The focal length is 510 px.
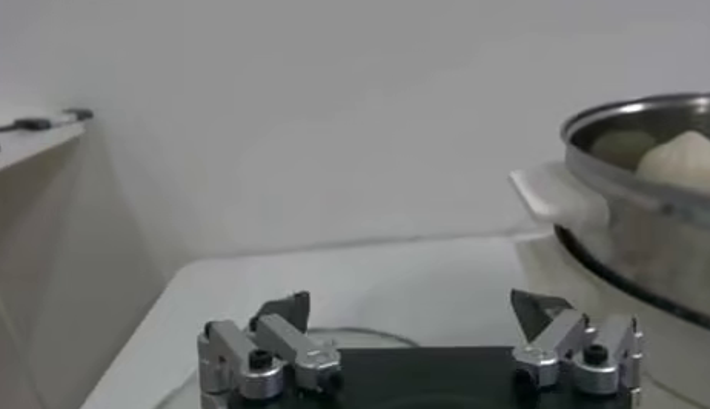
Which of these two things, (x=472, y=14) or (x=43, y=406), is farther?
(x=43, y=406)

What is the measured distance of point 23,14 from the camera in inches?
24.25

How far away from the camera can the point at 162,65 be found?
635 mm

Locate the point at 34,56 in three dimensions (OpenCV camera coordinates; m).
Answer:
(-0.394, -0.183, 0.635)

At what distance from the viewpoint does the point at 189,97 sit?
0.650m

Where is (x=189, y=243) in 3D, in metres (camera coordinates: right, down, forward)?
(-0.231, 0.054, 0.729)

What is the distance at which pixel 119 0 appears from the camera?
607 mm

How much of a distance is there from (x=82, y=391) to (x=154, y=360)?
1.291ft

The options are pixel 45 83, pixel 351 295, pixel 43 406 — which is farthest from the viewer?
pixel 43 406

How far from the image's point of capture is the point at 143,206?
27.91 inches

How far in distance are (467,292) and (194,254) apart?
391mm

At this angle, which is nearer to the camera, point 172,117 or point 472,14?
point 472,14

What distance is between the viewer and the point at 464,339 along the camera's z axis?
1.657ft

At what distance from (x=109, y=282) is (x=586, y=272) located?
2.191 ft

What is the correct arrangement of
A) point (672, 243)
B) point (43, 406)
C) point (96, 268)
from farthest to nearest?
1. point (43, 406)
2. point (96, 268)
3. point (672, 243)

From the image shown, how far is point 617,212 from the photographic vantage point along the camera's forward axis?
283mm

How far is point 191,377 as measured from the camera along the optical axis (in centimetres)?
49.4

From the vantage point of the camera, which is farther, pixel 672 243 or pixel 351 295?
pixel 351 295

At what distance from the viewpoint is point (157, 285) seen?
755 millimetres

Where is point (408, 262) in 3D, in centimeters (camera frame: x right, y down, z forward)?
(7.0, 7.5, 66.3)

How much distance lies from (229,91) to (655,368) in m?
0.545

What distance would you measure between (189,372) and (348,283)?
207 mm

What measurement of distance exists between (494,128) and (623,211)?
395 mm
